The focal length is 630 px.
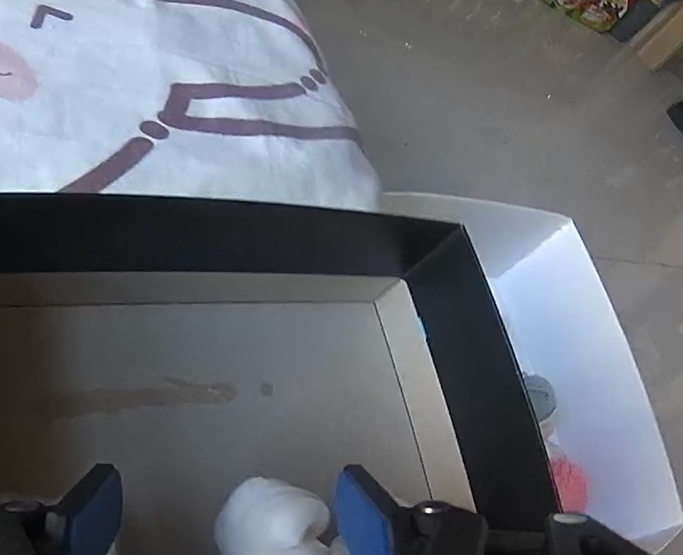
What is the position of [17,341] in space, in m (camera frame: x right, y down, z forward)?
(-0.116, 0.022, 0.202)

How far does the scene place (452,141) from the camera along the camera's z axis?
781 millimetres

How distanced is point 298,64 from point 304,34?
0.038 meters

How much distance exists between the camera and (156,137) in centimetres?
29.2

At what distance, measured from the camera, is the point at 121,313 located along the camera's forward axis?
0.756 ft

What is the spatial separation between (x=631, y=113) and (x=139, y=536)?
1421 mm

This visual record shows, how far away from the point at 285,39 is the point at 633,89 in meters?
1.337

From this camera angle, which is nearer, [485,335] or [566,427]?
[485,335]

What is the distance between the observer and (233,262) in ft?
0.771

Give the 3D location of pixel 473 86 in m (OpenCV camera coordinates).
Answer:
(0.205, -0.287, 0.904)

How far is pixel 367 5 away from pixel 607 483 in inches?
28.20

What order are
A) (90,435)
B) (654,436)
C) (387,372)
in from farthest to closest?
1. (654,436)
2. (387,372)
3. (90,435)

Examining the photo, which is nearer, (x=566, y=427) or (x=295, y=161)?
(x=295, y=161)

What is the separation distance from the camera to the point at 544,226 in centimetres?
58.4

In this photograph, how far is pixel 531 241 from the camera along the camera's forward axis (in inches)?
23.71

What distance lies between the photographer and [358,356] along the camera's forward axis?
0.935 feet

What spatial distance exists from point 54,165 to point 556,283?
0.486 metres

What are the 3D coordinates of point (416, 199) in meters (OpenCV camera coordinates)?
(0.058, -0.060, 0.476)

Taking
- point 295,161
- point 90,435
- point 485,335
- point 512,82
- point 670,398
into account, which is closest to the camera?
point 90,435

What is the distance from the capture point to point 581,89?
1.185m

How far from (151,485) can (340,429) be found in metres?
0.087

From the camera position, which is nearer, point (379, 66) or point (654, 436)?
point (654, 436)

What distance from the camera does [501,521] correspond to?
0.233 metres
